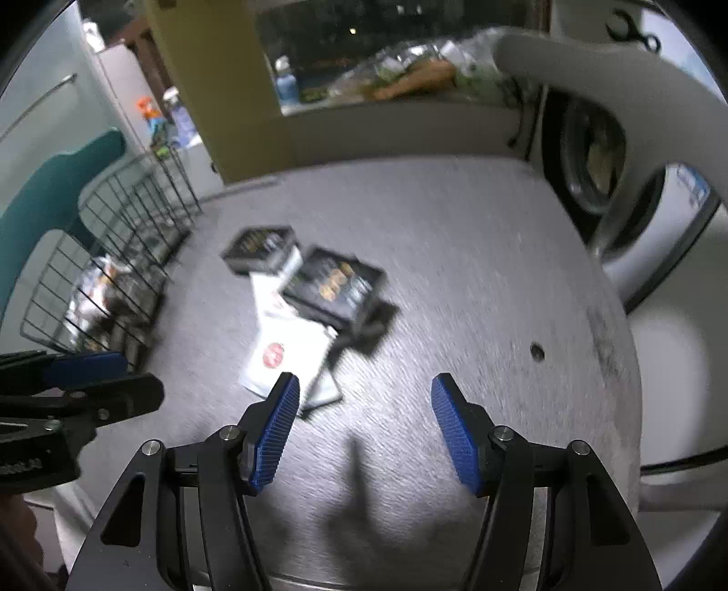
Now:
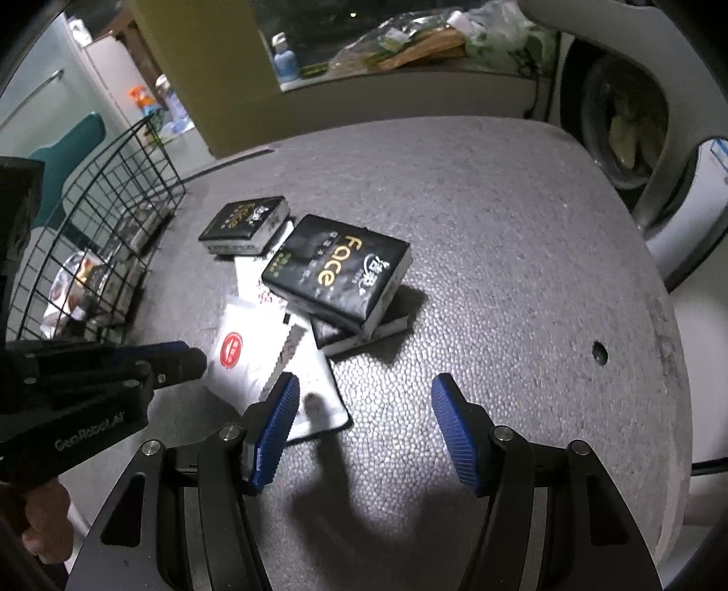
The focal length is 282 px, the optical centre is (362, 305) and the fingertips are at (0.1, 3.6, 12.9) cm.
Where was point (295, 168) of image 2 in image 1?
[298, 201]
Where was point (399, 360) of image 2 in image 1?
[377, 352]
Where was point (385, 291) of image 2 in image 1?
[368, 304]
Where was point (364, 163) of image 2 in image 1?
[355, 200]
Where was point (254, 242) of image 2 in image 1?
[269, 263]
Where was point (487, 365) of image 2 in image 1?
[442, 358]
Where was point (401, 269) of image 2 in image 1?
[379, 289]
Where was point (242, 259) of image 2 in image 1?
[257, 275]
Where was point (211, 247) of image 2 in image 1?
[231, 264]
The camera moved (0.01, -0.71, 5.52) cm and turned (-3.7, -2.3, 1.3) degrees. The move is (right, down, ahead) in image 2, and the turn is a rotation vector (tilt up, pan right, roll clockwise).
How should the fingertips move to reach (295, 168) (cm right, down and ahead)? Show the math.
Same point in image 1: (298, 201)
Lens distortion: too large to triangulate
Depth ≈ 23.3 cm
Right of the camera ≈ -6.2 cm
Down from the camera ≈ -12.6 cm
From the fingertips = (right, down, depth) − fingertips = (-6.2, -12.6, 23.3) − (0.1, 3.6, 12.9) = (-6.3, -16.2, 10.4) cm
Between the fingers? no
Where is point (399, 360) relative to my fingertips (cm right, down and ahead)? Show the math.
Same point in image 1: (377, 352)
Lens distortion: small
Without the rotation = (377, 352) rotated by (3.7, 2.3, -1.3) degrees = (389, 333)
Disparity in y = 333 − 360 = -27 px
Pixels from centre = 333 − 305 = 28 px
Depth = (focal length × move down − pixels from centre × move ahead) ÷ disparity = (282 × (-0.71) − 28 × 5.52) ÷ (-27) = (-200.22 − 154.56) ÷ (-27) = -354.78 ÷ (-27) = 13.1 cm
Right of the camera = (x − centre x) × depth ÷ focal length = (399 − 362) × 13.1 ÷ 282 = 1.7 cm
Down from the camera = (y − centre y) × depth ÷ focal length = (360 − 305) × 13.1 ÷ 282 = 2.6 cm
From the fingertips = (right, down, depth) − fingertips = (1.7, 2.6, 13.1) − (0.1, 3.6, 12.9) = (1.6, -1.0, 0.2) cm
Between the fingers? yes
